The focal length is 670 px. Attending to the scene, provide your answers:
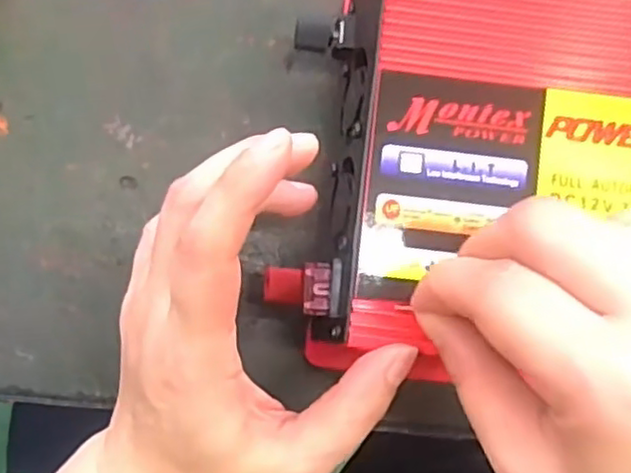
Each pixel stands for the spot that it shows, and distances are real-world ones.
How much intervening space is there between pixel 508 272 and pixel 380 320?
0.177 feet

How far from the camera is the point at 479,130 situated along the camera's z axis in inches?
9.92

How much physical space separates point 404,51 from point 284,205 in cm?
6.8

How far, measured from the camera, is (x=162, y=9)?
298 mm

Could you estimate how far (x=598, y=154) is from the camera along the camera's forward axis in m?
0.262

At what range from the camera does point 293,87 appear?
1.017 feet

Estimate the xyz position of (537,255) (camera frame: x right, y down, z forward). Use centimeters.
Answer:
(5.9, 0.6, 20.1)

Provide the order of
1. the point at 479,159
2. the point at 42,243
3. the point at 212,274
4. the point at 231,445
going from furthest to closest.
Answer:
the point at 42,243, the point at 479,159, the point at 231,445, the point at 212,274

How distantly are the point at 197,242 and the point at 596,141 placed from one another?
15.1 centimetres

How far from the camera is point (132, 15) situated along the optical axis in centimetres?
29.5

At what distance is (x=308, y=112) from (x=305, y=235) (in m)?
0.056

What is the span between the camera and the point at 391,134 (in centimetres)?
24.5

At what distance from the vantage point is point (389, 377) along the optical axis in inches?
9.21

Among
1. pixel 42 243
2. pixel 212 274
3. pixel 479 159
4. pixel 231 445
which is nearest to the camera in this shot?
pixel 212 274

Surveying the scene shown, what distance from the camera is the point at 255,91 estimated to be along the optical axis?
30.6 centimetres

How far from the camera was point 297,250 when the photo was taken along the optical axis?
31.0cm

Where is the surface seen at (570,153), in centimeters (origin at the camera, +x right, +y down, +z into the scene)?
(8.6, -2.9, 25.9)

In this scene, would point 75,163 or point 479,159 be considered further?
point 75,163

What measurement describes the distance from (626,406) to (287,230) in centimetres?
16.4

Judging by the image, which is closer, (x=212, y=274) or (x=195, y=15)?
(x=212, y=274)

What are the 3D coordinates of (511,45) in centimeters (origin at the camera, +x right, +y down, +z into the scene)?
(6.6, -6.7, 25.6)

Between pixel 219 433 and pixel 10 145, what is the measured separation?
0.159 metres

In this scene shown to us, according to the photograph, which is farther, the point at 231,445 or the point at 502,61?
the point at 502,61
